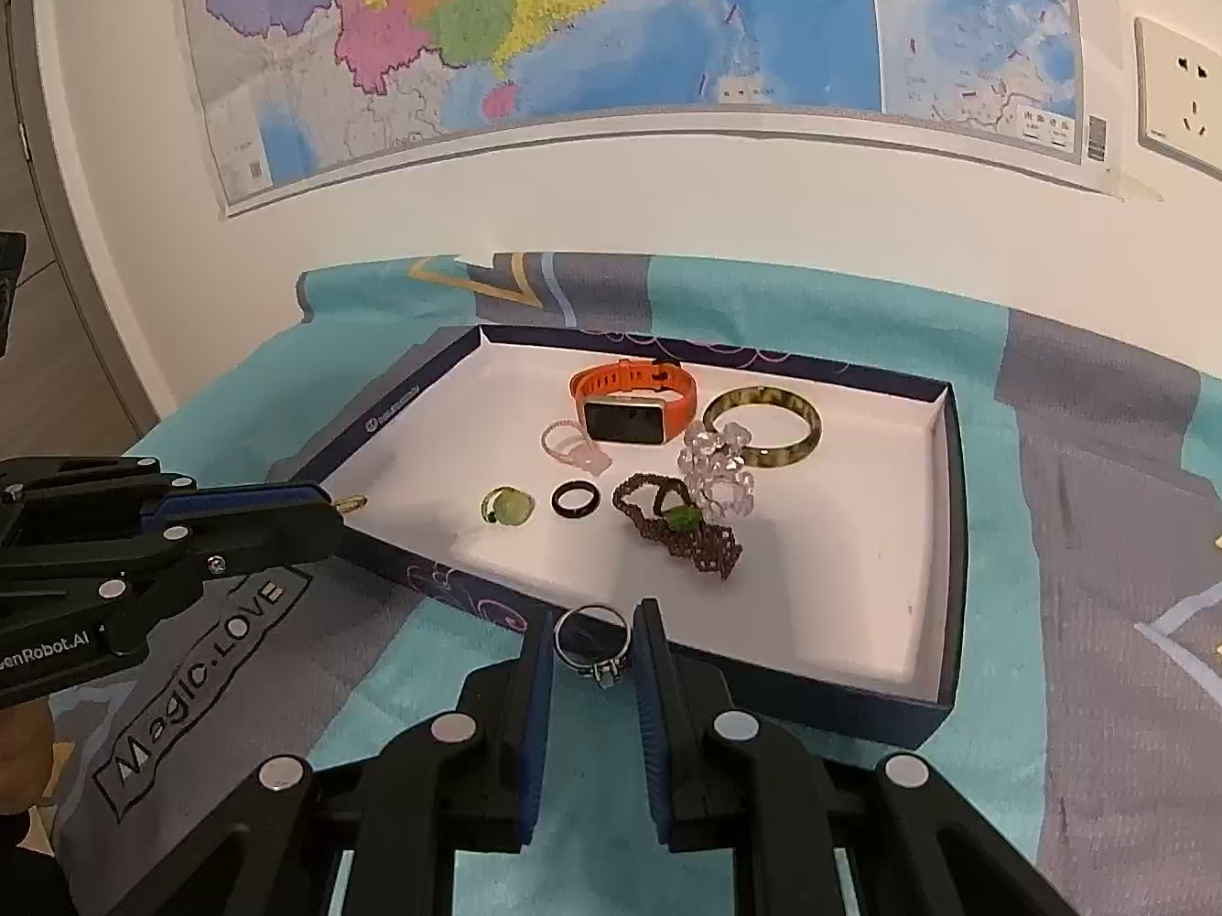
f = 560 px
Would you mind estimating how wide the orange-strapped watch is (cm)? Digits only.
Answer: 6.1
